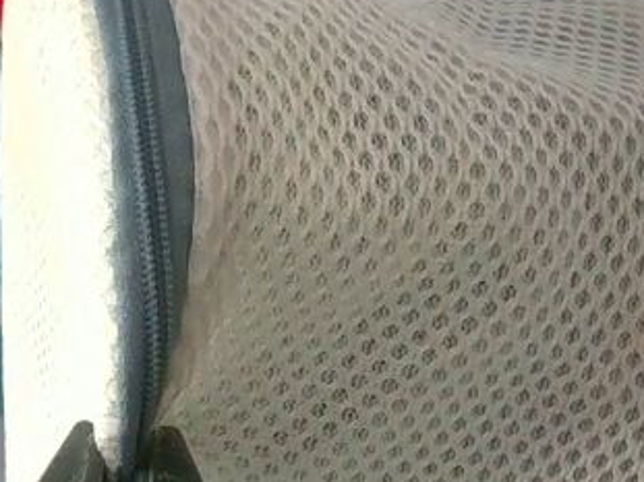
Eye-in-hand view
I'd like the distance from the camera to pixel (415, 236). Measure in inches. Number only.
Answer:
5.4
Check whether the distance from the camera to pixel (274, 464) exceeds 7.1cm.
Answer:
Yes
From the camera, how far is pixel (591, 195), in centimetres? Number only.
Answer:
15.1
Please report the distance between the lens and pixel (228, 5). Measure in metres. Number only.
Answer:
0.136
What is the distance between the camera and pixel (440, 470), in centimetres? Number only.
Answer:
14.8
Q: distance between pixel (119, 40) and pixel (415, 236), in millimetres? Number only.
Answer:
51
